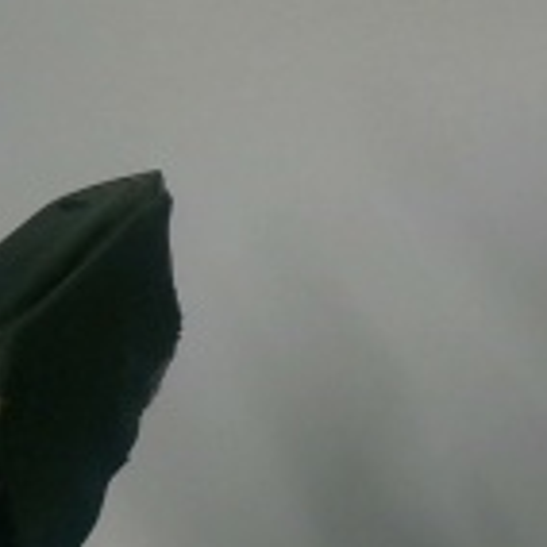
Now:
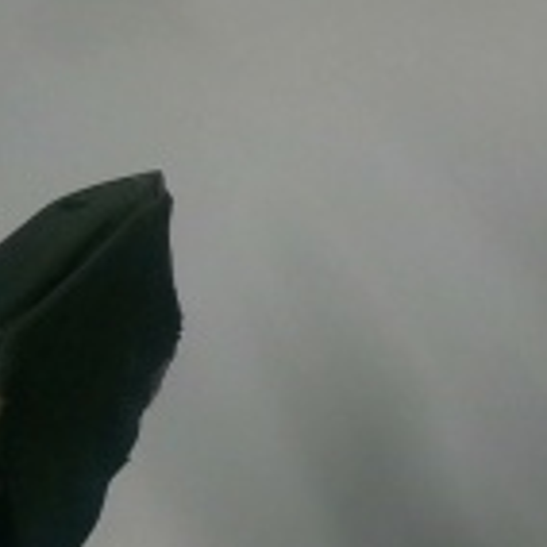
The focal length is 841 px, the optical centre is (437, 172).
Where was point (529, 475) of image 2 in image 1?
[515, 483]
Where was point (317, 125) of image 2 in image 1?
[304, 129]
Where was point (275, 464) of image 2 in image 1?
[256, 471]
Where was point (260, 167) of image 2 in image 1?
[245, 171]
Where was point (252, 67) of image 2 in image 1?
[238, 70]
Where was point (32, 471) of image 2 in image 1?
on the gripper
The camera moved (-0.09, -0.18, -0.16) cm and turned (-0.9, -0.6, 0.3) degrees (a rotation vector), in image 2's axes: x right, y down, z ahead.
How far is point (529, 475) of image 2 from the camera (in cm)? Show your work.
Match in image 1: (515, 483)
Lens distortion: small
With the camera's turn undone = (515, 483) rotated by (0.9, 0.6, -0.3) degrees = (525, 468)
Shift in y = 468 − 475 = -7 px, too small to triangulate
Depth ≈ 14.2 cm
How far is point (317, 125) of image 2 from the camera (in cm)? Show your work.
Match in image 1: (304, 129)
Lens distortion: small
With the camera's turn undone = (304, 129) rotated by (0.9, 0.6, -0.3) degrees = (313, 116)
Shift in y = 116 − 125 = -9 px, too small to triangulate
Depth ≈ 19.2 cm
